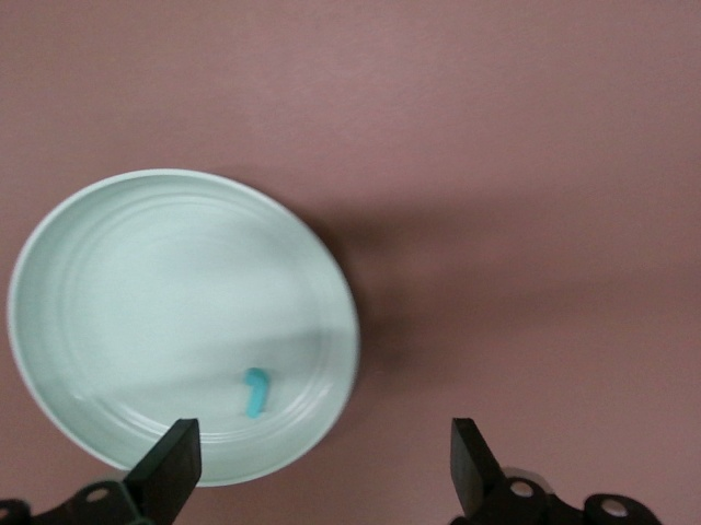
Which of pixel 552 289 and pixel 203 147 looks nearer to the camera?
pixel 203 147

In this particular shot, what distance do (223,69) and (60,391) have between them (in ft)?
0.704

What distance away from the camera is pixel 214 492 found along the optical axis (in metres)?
0.300

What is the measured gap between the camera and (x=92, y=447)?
10.24 inches

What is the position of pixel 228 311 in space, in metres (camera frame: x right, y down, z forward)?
(-0.077, 0.027, 0.260)

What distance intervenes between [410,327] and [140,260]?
16.9 cm

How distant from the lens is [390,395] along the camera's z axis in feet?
0.927

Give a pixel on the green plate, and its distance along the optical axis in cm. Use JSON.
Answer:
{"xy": [131, 263], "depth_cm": 25.1}

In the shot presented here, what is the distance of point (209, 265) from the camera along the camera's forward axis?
0.829 ft

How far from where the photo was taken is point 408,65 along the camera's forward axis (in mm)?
231

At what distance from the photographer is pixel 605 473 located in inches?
11.88

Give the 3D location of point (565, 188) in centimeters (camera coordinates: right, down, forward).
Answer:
(12.5, -4.7, 25.0)

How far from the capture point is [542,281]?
0.867 feet

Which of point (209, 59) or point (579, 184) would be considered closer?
point (209, 59)

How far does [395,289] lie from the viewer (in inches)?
10.39

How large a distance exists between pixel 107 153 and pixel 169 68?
0.197 ft

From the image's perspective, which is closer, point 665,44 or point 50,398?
point 665,44

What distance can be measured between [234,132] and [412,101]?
0.332ft
